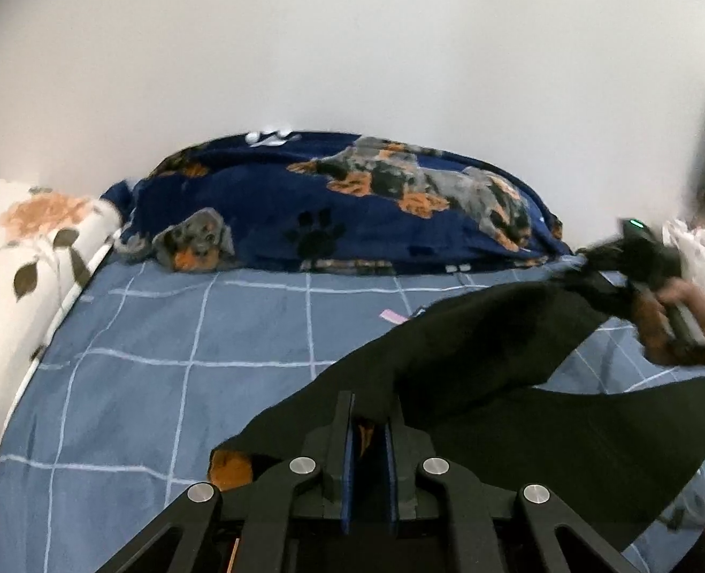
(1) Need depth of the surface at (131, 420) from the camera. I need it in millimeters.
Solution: About 219 mm
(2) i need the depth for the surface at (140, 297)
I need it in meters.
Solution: About 0.351 m
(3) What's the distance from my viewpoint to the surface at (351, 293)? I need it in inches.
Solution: About 16.7 in
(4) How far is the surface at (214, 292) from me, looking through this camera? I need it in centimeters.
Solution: About 38.1 cm
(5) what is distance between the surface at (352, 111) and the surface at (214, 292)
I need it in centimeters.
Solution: About 39.0 cm
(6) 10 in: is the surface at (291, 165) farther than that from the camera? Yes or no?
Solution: Yes
